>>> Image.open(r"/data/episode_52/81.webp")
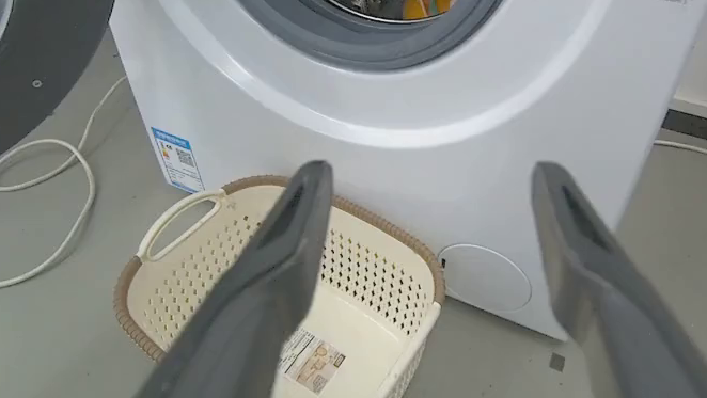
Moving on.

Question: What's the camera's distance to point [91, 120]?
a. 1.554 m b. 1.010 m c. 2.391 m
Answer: b

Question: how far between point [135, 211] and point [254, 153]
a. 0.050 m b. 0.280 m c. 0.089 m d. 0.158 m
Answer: b

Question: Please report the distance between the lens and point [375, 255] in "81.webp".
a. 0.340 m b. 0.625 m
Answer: b

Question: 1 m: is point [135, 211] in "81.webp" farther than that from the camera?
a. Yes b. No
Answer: b

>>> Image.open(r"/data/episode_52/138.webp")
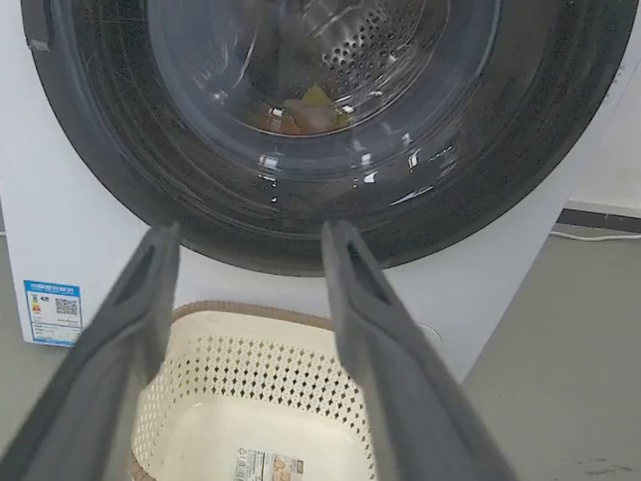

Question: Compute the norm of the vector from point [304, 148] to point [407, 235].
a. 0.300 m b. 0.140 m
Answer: b

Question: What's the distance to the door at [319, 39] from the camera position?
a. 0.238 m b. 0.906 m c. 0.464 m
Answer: c

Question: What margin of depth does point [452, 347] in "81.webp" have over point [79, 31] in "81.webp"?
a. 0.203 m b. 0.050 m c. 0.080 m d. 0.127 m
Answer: d

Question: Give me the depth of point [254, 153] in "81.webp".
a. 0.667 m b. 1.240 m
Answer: a

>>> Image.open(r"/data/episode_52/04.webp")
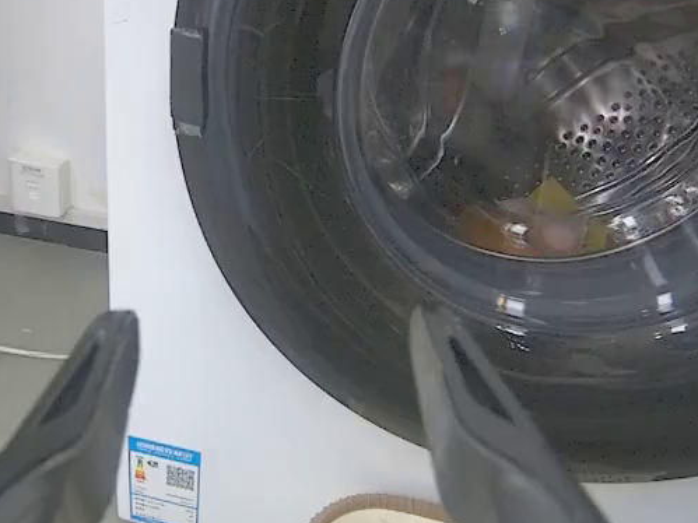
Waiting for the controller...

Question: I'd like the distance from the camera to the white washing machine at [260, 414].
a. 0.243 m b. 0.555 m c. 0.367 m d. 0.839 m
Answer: b

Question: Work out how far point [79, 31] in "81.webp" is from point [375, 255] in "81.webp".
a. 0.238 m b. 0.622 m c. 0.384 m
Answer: c

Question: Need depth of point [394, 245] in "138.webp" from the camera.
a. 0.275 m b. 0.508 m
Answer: b

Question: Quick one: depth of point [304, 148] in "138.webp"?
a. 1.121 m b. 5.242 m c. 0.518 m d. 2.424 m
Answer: c

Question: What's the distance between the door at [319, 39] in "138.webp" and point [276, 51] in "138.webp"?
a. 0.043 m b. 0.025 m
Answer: a

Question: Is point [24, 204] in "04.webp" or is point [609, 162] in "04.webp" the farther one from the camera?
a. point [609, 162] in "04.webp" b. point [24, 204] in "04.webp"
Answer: b

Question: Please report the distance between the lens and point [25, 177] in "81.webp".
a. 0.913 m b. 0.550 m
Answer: a

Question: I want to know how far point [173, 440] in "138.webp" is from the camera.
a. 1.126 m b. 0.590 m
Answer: b

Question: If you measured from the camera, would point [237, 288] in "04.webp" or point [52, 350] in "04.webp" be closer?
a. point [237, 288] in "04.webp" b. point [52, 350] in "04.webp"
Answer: a

